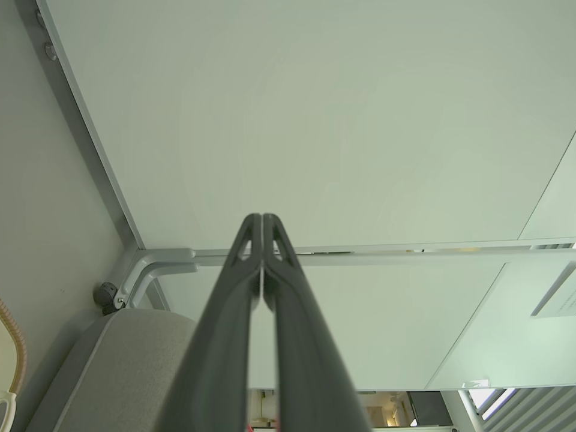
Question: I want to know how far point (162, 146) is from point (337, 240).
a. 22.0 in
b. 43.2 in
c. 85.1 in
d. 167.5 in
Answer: a

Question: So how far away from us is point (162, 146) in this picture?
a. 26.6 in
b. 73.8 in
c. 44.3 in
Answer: a

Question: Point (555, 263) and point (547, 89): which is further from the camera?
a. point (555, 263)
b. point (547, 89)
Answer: a

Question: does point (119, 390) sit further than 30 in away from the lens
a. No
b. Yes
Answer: a

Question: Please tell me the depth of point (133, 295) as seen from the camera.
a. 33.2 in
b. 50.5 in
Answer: a

